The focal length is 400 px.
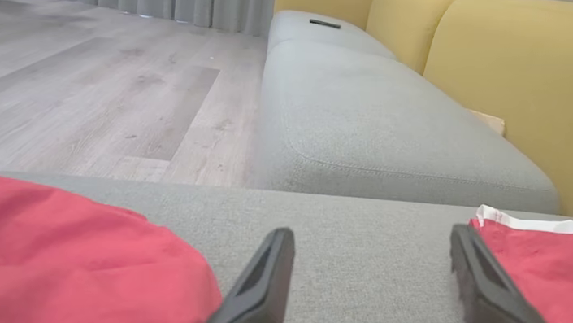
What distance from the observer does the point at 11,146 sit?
1233 mm

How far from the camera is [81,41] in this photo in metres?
2.435

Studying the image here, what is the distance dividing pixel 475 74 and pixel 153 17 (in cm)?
302.8

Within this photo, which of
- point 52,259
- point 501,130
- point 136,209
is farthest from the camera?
point 501,130

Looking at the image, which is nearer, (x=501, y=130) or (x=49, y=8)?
(x=501, y=130)

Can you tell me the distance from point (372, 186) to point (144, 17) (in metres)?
3.303

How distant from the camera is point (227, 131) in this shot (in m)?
1.571

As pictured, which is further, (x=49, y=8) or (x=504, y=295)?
(x=49, y=8)

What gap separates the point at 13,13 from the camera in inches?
111.45

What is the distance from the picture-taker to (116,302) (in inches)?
7.29

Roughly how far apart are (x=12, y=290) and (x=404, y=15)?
200.0cm

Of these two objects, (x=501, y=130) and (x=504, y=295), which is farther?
(x=501, y=130)

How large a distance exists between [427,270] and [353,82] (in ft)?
2.370

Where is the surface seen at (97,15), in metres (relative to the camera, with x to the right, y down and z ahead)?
(-1.308, -1.023, 3.215)

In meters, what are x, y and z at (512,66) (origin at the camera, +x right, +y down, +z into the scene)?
(0.593, -0.258, 0.983)

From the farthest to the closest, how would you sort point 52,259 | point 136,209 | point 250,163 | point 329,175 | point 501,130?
point 250,163
point 501,130
point 329,175
point 136,209
point 52,259

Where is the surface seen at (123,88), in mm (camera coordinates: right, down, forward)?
(-655, -294, 1832)

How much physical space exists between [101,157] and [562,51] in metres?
1.226

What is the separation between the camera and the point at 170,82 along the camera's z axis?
2009mm

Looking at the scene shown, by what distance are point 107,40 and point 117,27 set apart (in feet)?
1.444

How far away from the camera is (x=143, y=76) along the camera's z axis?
2.035 meters

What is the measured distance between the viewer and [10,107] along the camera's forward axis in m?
1.487

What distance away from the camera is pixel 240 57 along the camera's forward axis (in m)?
2.779
